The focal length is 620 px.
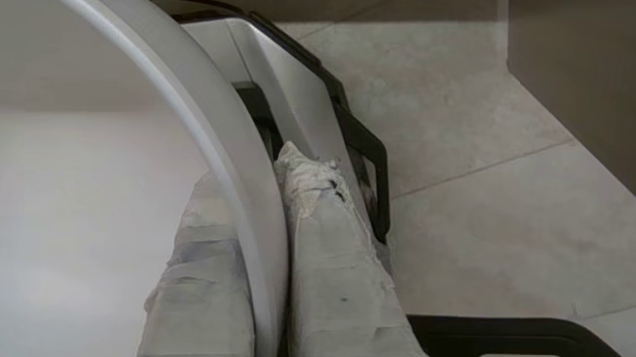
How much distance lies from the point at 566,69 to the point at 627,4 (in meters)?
0.188

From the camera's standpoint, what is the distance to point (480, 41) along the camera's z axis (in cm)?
110.6

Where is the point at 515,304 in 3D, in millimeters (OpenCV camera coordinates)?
(367, 241, 1244)

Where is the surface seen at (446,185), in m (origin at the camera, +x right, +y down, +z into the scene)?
(0.227, 0.015, 1.188)

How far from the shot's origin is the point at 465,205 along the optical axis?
1.197 m

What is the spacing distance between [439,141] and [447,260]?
0.773 ft

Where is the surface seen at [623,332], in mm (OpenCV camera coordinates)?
(556, 287, 1239)

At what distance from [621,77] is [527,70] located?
0.401 m

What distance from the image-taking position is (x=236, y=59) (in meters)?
0.887

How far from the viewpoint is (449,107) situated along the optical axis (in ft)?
3.755

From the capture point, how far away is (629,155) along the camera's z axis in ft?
1.668

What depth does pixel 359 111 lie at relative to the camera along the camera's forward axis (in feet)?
3.810

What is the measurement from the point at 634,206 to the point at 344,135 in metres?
0.555

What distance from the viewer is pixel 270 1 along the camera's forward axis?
1.113 metres

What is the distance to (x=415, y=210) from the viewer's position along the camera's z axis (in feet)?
3.965

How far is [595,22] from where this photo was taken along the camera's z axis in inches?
23.27
